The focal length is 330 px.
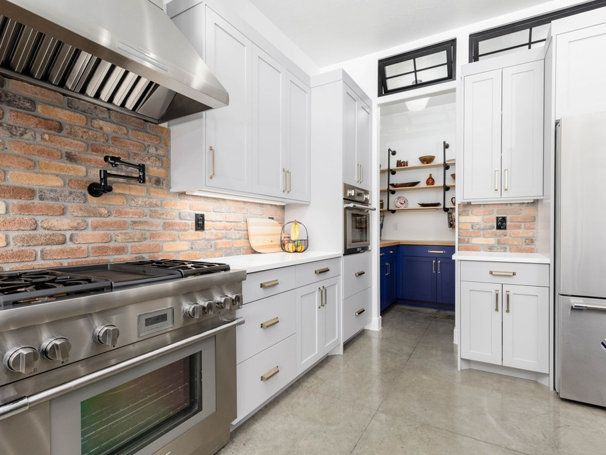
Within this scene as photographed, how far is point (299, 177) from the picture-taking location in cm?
288

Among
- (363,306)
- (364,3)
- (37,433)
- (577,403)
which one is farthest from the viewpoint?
(363,306)

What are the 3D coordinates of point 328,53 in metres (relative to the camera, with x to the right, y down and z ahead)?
(0.28, -1.93, 3.63)

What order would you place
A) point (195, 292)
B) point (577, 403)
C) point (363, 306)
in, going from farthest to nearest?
point (363, 306) > point (577, 403) > point (195, 292)

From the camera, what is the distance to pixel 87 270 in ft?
5.28

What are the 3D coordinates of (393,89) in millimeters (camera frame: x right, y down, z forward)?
(1002, -1528, 3622)

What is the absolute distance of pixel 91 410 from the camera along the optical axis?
1.12 metres

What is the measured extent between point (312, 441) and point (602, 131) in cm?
249

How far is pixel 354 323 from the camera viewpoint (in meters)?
3.15

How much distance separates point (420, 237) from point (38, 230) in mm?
4723

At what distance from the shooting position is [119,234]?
1.80m

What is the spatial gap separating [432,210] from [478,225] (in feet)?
6.49

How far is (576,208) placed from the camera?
6.81ft

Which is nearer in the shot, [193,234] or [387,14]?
[193,234]

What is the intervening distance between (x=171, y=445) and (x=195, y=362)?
32cm

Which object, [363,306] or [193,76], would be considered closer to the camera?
[193,76]

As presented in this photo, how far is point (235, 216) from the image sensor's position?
2.61 meters

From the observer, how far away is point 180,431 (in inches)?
54.9

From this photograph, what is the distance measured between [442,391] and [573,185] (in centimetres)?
160

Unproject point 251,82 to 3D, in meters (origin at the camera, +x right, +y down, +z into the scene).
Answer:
(-0.36, -1.00, 2.27)

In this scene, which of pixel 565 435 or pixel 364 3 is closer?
pixel 565 435

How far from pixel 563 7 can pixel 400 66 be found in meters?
1.42

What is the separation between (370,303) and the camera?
139 inches
